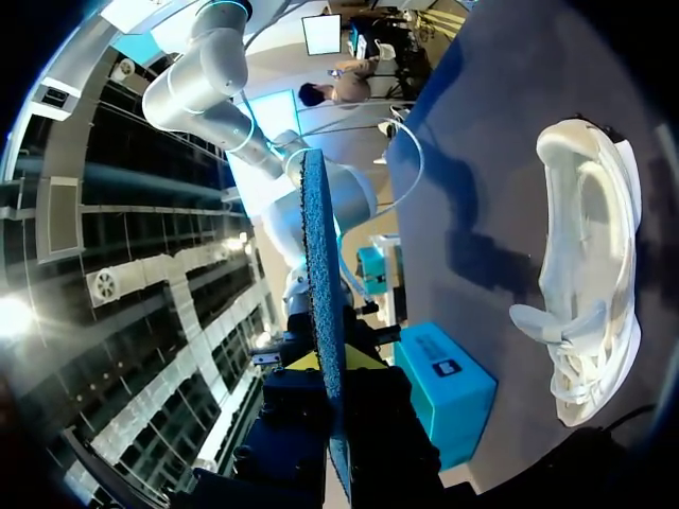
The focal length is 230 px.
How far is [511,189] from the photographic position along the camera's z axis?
244 mm

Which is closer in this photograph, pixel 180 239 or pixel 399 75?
pixel 399 75

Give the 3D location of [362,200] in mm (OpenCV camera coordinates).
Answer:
(37, -90, 333)

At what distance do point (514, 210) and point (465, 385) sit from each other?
32.4 cm

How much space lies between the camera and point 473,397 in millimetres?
302

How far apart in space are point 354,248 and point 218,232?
483.1 cm

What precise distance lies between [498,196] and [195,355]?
5559 mm

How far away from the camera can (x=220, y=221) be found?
227.81 inches

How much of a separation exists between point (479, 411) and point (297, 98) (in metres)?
2.112

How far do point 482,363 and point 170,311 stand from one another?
5125 mm

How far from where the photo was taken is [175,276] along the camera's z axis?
13.144ft

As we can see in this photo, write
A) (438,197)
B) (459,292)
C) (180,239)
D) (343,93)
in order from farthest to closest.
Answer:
(180,239), (343,93), (438,197), (459,292)

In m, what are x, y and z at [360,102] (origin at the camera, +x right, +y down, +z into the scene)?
(0.181, -1.273, 1.483)

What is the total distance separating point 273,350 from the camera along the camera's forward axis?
184 millimetres

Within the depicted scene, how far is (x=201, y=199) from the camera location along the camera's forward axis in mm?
5054

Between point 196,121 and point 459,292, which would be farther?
point 459,292

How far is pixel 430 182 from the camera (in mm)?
535

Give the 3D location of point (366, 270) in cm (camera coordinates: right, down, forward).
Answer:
(21.4, 8.2, 166.3)

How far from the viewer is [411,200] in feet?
2.348

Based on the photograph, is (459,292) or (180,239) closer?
(459,292)

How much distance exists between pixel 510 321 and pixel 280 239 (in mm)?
401

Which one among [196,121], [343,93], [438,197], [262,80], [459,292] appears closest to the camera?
[196,121]

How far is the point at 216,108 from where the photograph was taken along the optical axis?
12.42 inches
